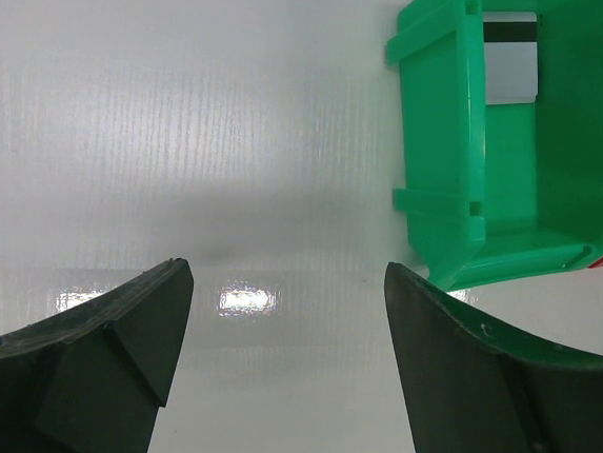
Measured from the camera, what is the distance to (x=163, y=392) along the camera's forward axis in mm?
120

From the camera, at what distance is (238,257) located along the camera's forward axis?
0.25 m

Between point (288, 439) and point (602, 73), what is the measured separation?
288 millimetres

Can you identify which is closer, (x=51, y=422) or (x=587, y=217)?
(x=51, y=422)

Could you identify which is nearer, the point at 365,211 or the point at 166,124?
the point at 166,124

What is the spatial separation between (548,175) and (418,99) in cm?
11.2

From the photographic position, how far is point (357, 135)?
255mm

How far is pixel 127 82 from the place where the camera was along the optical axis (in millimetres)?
222

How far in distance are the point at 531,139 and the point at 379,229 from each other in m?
0.12

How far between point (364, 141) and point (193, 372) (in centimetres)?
17.5

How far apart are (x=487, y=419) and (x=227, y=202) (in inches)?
7.67

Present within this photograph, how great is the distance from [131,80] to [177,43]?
0.107ft

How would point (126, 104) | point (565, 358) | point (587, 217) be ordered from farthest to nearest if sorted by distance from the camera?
1. point (587, 217)
2. point (126, 104)
3. point (565, 358)

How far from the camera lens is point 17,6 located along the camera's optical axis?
20.6cm

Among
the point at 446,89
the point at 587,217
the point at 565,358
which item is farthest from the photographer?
the point at 587,217

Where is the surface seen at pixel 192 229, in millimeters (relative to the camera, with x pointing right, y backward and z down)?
(-63, -238, 1)

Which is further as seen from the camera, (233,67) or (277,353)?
(277,353)

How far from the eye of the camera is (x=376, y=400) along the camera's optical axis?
0.28 meters

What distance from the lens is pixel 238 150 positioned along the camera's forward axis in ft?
0.79

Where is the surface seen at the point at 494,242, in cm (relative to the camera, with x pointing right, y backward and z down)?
(12.1, -25.8, 1.0)

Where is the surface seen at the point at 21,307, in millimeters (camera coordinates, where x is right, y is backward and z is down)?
(-153, -222, 44)

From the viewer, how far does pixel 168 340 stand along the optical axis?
0.12m

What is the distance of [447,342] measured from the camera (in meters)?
0.08
